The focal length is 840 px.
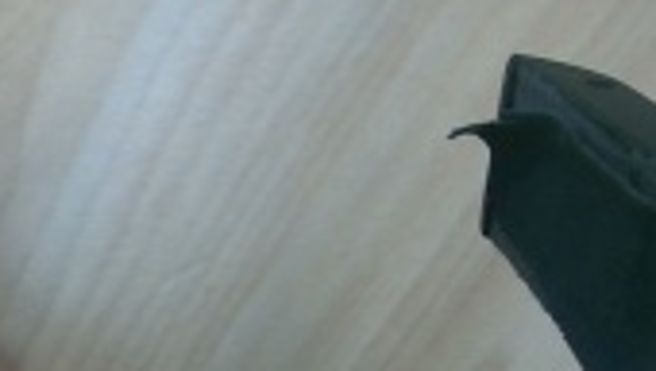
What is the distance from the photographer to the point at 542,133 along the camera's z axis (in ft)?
0.332

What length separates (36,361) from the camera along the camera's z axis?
0.612 ft

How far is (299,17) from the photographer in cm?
21.0

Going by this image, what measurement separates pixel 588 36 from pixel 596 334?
12.5 cm

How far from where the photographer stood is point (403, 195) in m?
0.195

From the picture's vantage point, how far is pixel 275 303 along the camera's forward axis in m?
0.189

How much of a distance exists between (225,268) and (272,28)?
6.1 centimetres

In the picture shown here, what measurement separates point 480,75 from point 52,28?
109mm

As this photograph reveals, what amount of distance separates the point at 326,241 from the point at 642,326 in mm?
110

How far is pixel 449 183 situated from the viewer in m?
0.196

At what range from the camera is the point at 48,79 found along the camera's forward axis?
208 millimetres

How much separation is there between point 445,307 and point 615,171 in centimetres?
10.3

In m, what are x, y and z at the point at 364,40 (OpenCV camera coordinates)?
(0.008, -0.035, 0.207)

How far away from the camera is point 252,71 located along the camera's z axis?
20.6cm

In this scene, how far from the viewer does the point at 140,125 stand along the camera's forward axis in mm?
203

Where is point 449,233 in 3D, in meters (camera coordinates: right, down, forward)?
(0.025, 0.010, 0.193)

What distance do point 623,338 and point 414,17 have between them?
0.131 metres

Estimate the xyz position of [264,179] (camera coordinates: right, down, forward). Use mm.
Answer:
(-16, -1, 198)
